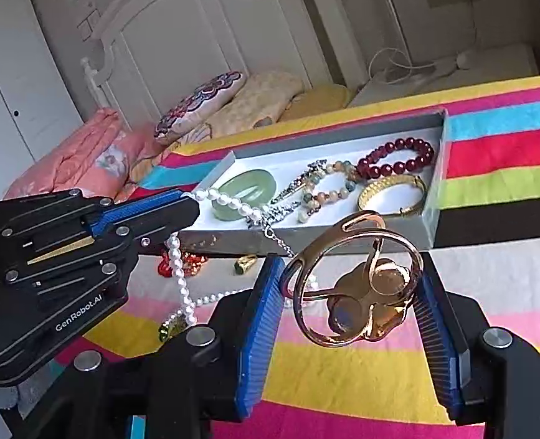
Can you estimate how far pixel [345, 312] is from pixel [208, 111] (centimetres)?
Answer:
114.4 centimetres.
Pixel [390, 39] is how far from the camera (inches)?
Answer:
41.6 inches.
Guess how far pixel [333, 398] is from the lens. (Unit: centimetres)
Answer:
20.2 centimetres.
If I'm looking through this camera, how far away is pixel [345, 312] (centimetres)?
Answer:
11.2 centimetres.
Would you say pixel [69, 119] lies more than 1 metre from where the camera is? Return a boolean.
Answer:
True
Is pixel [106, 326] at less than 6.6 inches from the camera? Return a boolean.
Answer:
False
